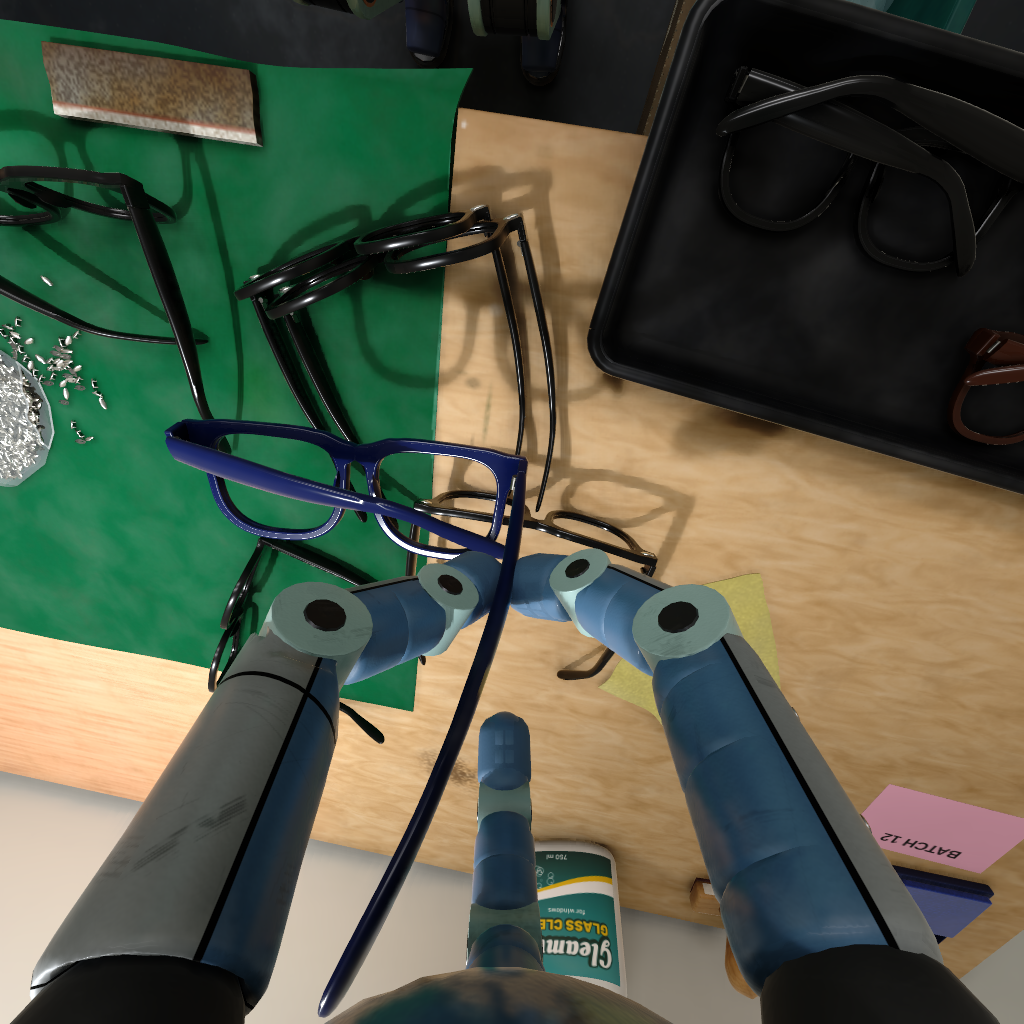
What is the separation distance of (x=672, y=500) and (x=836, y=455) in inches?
3.70

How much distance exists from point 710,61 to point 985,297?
6.84 inches

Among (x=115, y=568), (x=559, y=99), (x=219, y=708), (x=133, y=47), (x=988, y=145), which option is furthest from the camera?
(x=559, y=99)

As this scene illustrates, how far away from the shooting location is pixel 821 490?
0.876 ft

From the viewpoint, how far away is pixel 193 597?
14.04 inches

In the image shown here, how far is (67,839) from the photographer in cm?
46.8

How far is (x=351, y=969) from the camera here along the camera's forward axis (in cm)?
7.9

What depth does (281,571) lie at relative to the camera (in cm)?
33.6

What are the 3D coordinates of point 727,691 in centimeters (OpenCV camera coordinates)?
(3.1, 2.6, 6.3)

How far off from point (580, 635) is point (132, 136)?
39.4cm

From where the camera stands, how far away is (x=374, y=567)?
0.325m

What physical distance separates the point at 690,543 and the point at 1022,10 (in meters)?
1.107

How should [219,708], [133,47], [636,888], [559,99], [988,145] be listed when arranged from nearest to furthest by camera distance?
[219,708] < [988,145] < [133,47] < [636,888] < [559,99]

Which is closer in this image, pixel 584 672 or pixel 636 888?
pixel 584 672

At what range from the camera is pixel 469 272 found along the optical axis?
240 millimetres

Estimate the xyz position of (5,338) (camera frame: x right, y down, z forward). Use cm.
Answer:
(-32.3, -11.1, 28.2)

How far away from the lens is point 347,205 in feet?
0.761

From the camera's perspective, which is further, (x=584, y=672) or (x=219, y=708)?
(x=584, y=672)

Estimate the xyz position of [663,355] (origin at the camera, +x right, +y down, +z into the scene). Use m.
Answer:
(0.083, -0.085, 0.240)

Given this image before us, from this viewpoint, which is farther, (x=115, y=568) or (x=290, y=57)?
(x=290, y=57)

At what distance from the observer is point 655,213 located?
0.704 feet

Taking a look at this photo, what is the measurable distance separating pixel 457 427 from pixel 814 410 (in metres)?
0.199

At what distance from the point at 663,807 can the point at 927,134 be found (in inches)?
18.92
